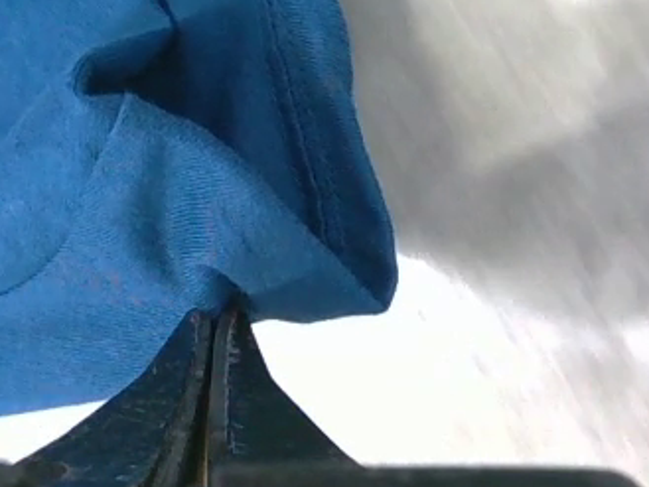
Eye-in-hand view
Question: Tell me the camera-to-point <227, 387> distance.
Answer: 10.2 cm

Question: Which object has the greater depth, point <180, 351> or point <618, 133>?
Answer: point <618, 133>

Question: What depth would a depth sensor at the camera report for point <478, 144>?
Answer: 15.3 cm

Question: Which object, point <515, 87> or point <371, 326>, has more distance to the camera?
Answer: point <371, 326>

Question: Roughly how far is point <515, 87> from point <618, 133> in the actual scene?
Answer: 2.0 cm

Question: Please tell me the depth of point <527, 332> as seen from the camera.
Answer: 16.5 cm

